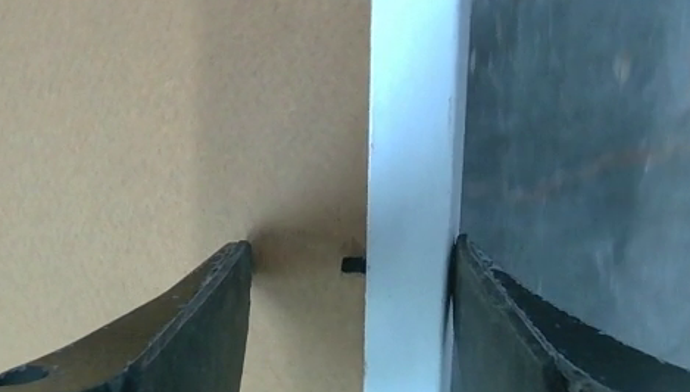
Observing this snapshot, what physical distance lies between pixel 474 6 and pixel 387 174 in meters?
0.045

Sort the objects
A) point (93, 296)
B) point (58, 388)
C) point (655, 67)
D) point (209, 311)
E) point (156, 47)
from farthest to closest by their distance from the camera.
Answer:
point (93, 296), point (156, 47), point (655, 67), point (209, 311), point (58, 388)

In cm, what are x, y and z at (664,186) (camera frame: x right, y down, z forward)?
(7.3, -0.2, 14.4)

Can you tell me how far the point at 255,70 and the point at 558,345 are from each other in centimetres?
10.0

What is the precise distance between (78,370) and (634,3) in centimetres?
13.0

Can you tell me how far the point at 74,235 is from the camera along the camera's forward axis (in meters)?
0.178

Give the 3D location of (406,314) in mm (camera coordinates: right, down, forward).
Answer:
(14, 26, 142)

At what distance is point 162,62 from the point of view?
0.526 ft

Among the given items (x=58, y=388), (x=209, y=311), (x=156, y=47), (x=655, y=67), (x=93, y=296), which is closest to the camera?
(x=58, y=388)

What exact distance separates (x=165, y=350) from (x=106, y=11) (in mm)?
108

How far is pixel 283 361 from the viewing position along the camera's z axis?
167 mm

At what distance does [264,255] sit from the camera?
0.162m

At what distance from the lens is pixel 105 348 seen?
0.085 metres

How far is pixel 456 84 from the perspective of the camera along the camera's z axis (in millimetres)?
133

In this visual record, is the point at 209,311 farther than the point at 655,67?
No

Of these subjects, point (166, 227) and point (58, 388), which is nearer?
point (58, 388)

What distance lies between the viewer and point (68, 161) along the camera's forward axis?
17.4 cm

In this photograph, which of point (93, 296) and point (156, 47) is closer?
point (156, 47)

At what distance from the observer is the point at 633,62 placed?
0.140m

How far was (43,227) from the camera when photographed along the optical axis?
18.1 cm

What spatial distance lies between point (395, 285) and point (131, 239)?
76mm

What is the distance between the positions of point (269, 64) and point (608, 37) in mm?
78

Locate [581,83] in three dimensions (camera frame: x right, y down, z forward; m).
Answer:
(0.054, -0.026, 0.144)
